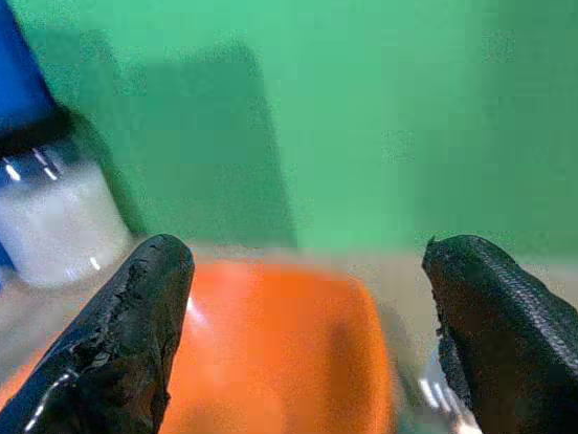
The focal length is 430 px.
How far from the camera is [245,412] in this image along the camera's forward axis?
0.245 m

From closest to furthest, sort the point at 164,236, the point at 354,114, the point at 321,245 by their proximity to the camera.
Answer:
the point at 164,236, the point at 354,114, the point at 321,245

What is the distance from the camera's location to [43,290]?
1.363 feet

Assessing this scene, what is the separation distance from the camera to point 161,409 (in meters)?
0.072

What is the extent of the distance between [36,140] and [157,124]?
0.358 ft

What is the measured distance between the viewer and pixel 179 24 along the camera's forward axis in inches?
11.76

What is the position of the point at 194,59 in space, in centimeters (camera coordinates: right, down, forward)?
(-7.0, -11.7, 30.9)

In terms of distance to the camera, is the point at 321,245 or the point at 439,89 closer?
the point at 439,89

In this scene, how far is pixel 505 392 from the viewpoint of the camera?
0.070 metres

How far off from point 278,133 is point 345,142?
51 mm

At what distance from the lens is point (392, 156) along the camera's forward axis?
0.966 ft

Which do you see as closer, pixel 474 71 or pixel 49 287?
pixel 474 71

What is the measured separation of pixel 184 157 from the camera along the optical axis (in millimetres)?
359

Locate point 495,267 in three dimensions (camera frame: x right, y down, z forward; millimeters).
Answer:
(38, 9, 78)

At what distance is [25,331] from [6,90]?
23.6cm

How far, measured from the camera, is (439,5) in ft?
0.779

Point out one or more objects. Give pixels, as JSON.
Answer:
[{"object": "orange bowl", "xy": [271, 381]}]

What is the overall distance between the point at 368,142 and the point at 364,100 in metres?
0.030
